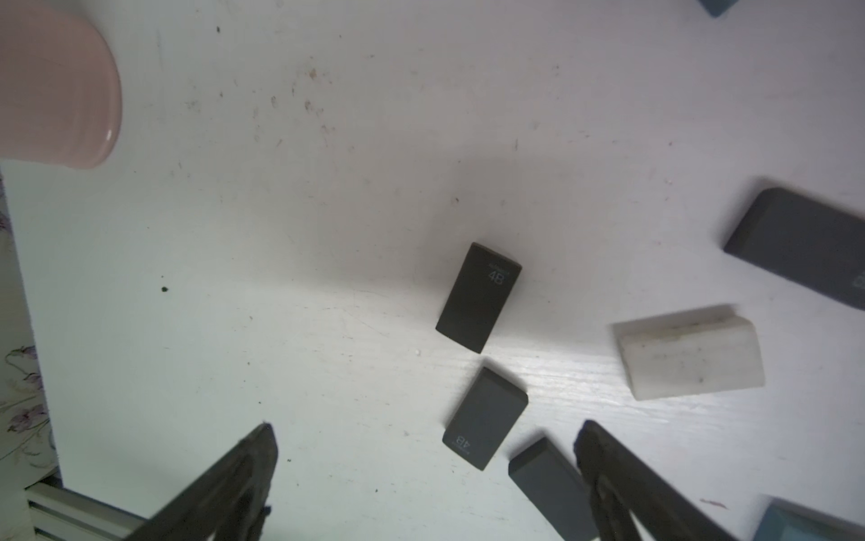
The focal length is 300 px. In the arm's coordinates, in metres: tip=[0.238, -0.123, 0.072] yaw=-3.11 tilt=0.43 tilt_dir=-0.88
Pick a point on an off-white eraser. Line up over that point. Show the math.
Off-white eraser: at (695, 359)
Spot straight below the gripper: (462, 354)
Gap right in the picture ≈ 0.094 m
Gap up in the picture ≈ 0.012 m
Picture right, in the arm's axes = (cos(yaw), sin(yaw)) = (cos(-3.11), sin(-3.11)) = (-1.000, -0.032)
Picture up, in the arm's axes = (-sin(yaw), cos(yaw)) = (0.032, -1.000)
Move = gap right * picture right + gap up * picture up = 0.094 * (-1.000, -0.032) + 0.012 * (0.032, -1.000) = (-0.094, -0.015) m
Goal = tip + move = (0.238, -0.123) + (-0.094, -0.015) = (0.144, -0.138) m
Length of the move = sqrt((-0.094)^2 + (-0.015)^2) = 0.095 m
Already lined up (within 0.02 m)? 0.095 >= 0.02, so no
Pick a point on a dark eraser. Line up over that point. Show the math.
Dark eraser: at (493, 404)
Spot straight below the gripper: (462, 354)
Gap right in the picture ≈ 0.016 m
Gap up in the picture ≈ -0.019 m
Picture right, in the arm's axes = (cos(yaw), sin(yaw)) = (cos(-3.11), sin(-3.11)) = (-1.000, -0.032)
Picture up, in the arm's axes = (-sin(yaw), cos(yaw)) = (0.032, -1.000)
Move = gap right * picture right + gap up * picture up = 0.016 * (-1.000, -0.032) + (-0.019) * (0.032, -1.000) = (-0.017, 0.018) m
Goal = tip + move = (0.238, -0.123) + (-0.017, 0.018) = (0.221, -0.105) m
Length of the move = sqrt((-0.017)^2 + 0.018^2) = 0.025 m
Already lined up (within 0.02 m)? 0.025 >= 0.02, so no
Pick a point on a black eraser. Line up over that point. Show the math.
Black eraser: at (542, 472)
Spot straight below the gripper: (462, 354)
Gap right in the picture ≈ 0.039 m
Gap up in the picture ≈ -0.048 m
Picture right, in the arm's axes = (cos(yaw), sin(yaw)) = (cos(-3.11), sin(-3.11)) = (-1.000, -0.032)
Picture up, in the arm's axes = (-sin(yaw), cos(yaw)) = (0.032, -1.000)
Move = gap right * picture right + gap up * picture up = 0.039 * (-1.000, -0.032) + (-0.048) * (0.032, -1.000) = (-0.041, 0.047) m
Goal = tip + move = (0.238, -0.123) + (-0.041, 0.047) = (0.197, -0.076) m
Length of the move = sqrt((-0.041)^2 + 0.047^2) = 0.062 m
Already lined up (within 0.02 m)? 0.062 >= 0.02, so no
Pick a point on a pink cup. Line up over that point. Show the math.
Pink cup: at (76, 139)
Spot straight below the gripper: (462, 354)
Gap right in the picture ≈ -0.237 m
Gap up in the picture ≈ 0.113 m
Picture right, in the arm's axes = (cos(yaw), sin(yaw)) = (cos(-3.11), sin(-3.11)) = (-1.000, -0.032)
Picture up, in the arm's axes = (-sin(yaw), cos(yaw)) = (0.032, -1.000)
Move = gap right * picture right + gap up * picture up = -0.237 * (-1.000, -0.032) + 0.113 * (0.032, -1.000) = (0.241, -0.105) m
Goal = tip + move = (0.238, -0.123) + (0.241, -0.105) = (0.479, -0.228) m
Length of the move = sqrt(0.241^2 + (-0.105)^2) = 0.263 m
Already lined up (within 0.02 m)? 0.263 >= 0.02, so no
